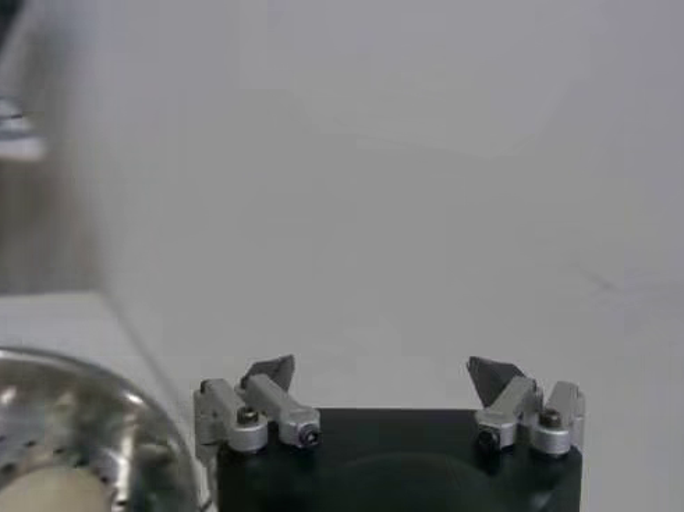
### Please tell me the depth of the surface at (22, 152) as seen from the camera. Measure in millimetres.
around 759 millimetres

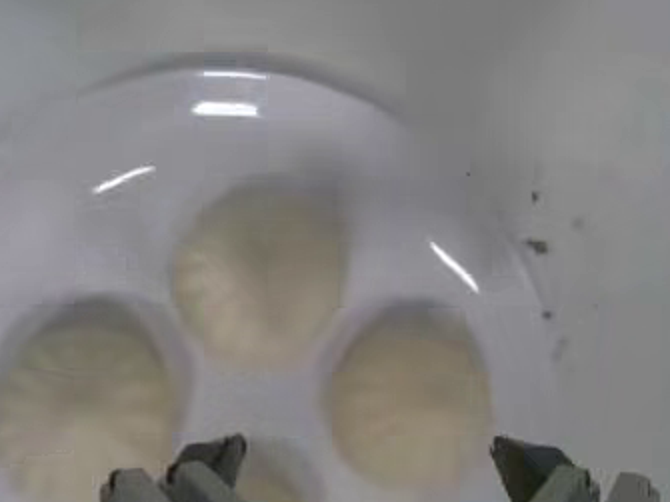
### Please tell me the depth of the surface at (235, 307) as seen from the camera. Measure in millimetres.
around 317 millimetres

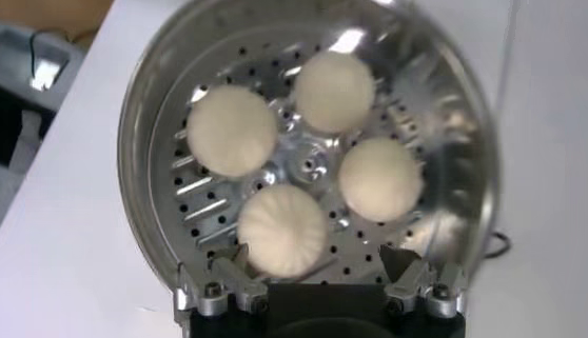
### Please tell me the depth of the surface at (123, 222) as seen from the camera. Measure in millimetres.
around 421 millimetres

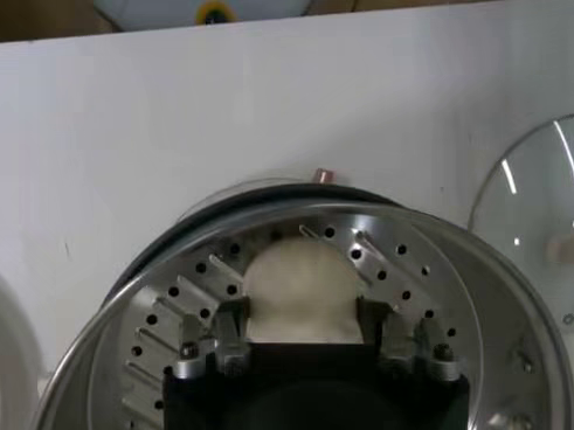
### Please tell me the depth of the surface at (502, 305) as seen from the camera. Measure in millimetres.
around 241 millimetres

